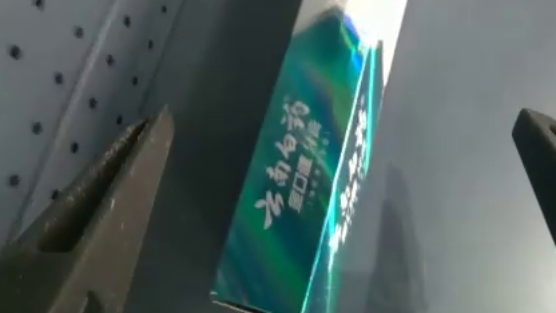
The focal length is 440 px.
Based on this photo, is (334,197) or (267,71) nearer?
(334,197)

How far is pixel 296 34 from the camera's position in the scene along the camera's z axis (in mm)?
191

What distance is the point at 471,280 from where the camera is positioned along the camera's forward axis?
18.8cm

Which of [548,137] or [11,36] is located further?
[11,36]

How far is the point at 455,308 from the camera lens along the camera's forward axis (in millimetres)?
186

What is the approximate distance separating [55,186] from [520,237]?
0.712 ft

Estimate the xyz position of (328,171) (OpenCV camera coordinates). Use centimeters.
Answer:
(2.0, 0.6, 16.9)

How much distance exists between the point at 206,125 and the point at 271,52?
0.182 feet

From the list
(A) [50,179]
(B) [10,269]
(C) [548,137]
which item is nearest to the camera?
(B) [10,269]

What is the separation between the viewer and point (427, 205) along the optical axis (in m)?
0.202

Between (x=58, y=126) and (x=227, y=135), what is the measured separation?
0.082 m

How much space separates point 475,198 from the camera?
0.197 metres

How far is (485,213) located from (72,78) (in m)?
0.203

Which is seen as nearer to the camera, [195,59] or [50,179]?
[50,179]

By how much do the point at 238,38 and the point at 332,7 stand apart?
8.6cm

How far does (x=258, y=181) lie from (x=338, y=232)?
0.134 ft

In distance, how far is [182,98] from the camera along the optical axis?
0.259 metres

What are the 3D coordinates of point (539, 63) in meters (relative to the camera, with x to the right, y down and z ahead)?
(0.131, -0.047, 0.208)

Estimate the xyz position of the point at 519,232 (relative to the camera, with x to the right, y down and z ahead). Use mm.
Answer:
(108, 34, 188)

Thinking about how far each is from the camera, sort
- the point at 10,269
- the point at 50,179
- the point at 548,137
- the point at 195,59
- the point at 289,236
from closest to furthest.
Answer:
the point at 10,269
the point at 548,137
the point at 289,236
the point at 50,179
the point at 195,59

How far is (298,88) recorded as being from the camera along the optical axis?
18.3 centimetres

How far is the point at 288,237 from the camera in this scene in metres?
0.166

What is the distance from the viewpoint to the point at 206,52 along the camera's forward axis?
26.3 centimetres
